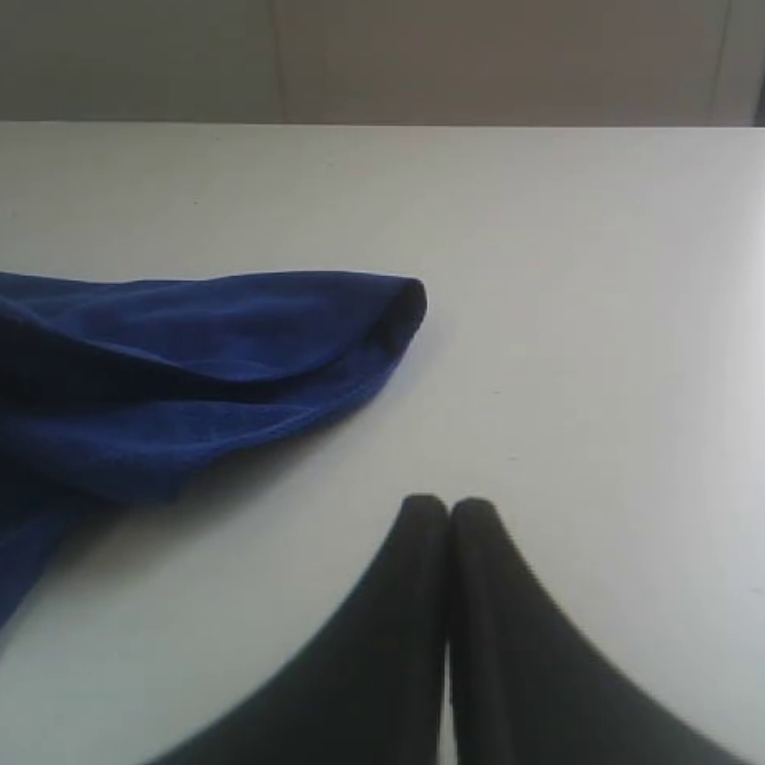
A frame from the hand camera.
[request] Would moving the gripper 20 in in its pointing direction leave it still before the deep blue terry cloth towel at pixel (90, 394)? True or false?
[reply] False.
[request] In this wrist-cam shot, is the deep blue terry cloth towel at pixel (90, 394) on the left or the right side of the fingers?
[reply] Left.
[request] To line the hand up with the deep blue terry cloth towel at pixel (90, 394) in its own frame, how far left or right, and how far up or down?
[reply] 6.2 in to the left and 2.8 in down.
